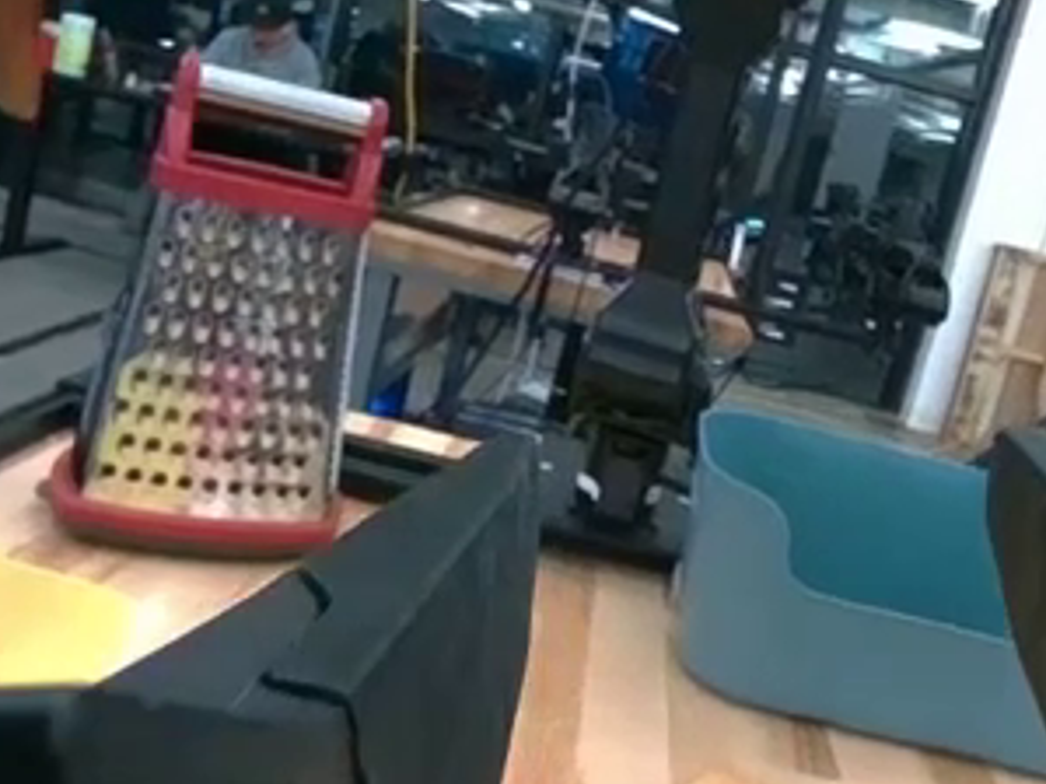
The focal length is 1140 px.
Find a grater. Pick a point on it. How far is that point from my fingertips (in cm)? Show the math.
Where the fingertips would meet: at (780, 486), depth ≈ 11.0 cm
Grater: at (232, 313), depth ≈ 60.7 cm
Forward = object depth - fingertip depth = 60.7 - 11.0 = 49.7 cm
Right of the fingertips ≈ -24.8 cm
Down from the fingertips ≈ -0.5 cm
Total distance = √(forward² + right² + down²) = √(49.7² + (-24.8)² + (-0.5)²) = 55.5 cm
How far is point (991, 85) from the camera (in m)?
4.942
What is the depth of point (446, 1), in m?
4.588
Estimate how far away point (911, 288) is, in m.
2.015
